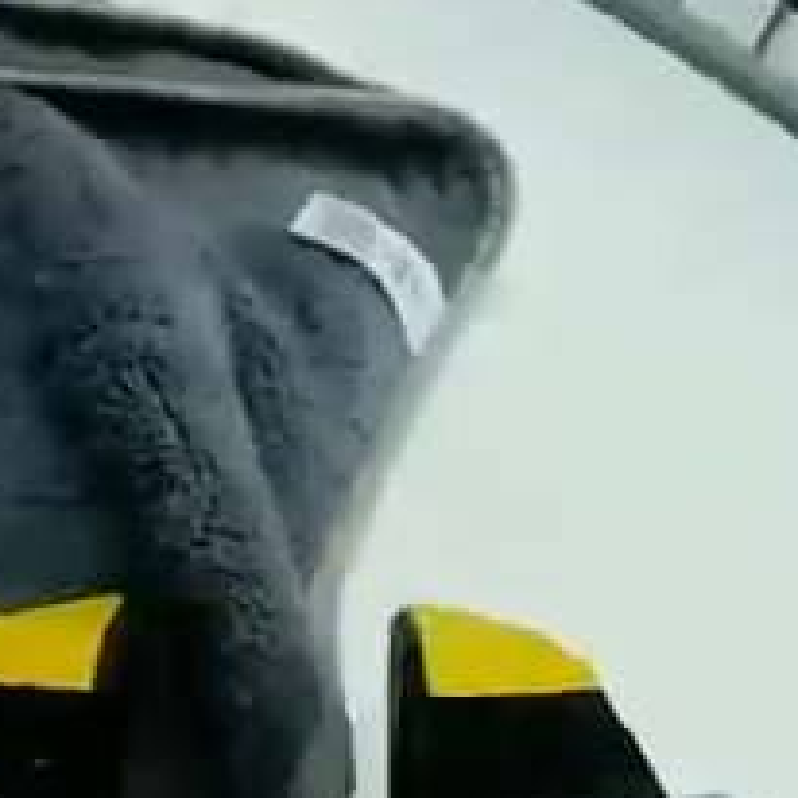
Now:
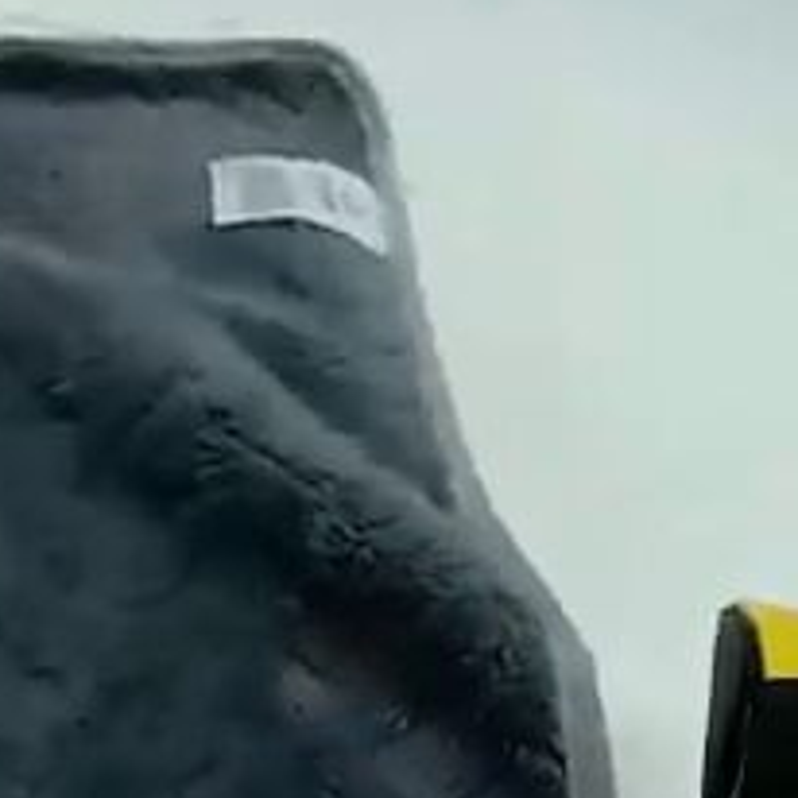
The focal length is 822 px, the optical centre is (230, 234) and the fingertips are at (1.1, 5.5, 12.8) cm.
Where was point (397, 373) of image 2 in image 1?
[347, 450]
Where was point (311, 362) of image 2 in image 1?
[273, 384]
